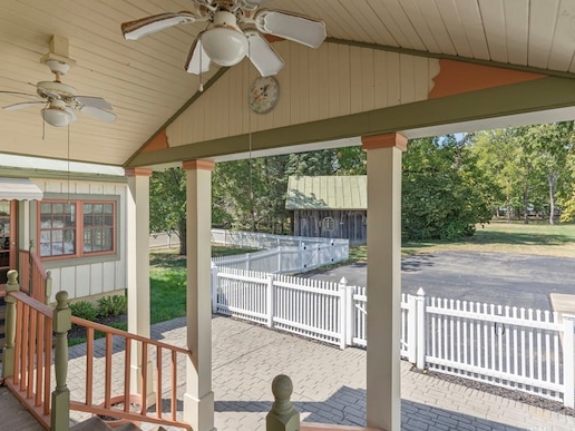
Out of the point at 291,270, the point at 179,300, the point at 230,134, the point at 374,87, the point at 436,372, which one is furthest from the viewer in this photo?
the point at 291,270

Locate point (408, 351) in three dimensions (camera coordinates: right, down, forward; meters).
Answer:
(1.92, 2.15, 5.38)

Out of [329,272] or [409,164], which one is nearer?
[329,272]

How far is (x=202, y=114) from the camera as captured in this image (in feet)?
11.6

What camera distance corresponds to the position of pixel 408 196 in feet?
64.9

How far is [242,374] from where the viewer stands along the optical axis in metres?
5.07

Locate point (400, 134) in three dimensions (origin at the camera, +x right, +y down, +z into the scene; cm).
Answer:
(77, -55, 233)

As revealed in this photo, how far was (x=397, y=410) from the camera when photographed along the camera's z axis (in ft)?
7.66

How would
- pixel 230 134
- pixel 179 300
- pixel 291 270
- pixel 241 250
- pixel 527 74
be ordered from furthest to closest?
pixel 241 250 > pixel 291 270 > pixel 179 300 > pixel 230 134 > pixel 527 74

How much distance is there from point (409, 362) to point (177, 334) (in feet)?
14.1

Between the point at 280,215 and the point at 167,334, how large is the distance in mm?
15448

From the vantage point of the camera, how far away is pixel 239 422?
3.91m

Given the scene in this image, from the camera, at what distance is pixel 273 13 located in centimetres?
155

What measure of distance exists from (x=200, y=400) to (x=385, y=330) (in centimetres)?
231

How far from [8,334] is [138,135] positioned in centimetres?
235

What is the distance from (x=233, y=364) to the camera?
17.8 feet

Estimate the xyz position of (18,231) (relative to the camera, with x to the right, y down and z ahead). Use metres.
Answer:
(-5.31, 0.31, 6.75)

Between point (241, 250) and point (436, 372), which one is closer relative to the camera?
point (436, 372)

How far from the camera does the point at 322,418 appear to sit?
3.99m

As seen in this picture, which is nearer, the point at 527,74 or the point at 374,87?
the point at 527,74

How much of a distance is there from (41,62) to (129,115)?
1.05 m

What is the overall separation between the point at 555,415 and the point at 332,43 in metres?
4.77

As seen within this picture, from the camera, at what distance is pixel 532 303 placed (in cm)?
784
